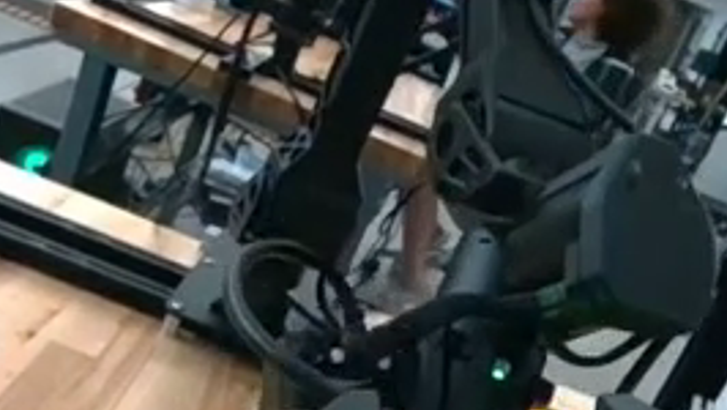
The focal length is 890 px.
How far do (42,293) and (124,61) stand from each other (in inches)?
44.49

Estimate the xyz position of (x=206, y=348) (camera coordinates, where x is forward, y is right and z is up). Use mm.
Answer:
(711, -125, -116)

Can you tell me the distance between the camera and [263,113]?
1.741 m

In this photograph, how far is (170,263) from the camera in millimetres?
790

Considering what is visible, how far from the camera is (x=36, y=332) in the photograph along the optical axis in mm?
642

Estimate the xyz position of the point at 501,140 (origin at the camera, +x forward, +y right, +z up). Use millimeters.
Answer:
(409, 64, 29)

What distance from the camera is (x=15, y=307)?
662 millimetres

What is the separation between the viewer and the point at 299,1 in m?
1.831

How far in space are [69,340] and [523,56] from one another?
40.1 cm

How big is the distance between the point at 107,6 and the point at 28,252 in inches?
48.52

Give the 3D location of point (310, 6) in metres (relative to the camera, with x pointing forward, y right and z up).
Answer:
(1.843, -0.104, 0.397)

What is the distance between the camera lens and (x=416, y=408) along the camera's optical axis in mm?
351

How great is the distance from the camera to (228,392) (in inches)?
26.09

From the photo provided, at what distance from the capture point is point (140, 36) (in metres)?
1.742

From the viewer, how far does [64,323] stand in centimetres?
66.8

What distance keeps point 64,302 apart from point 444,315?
17.02 inches
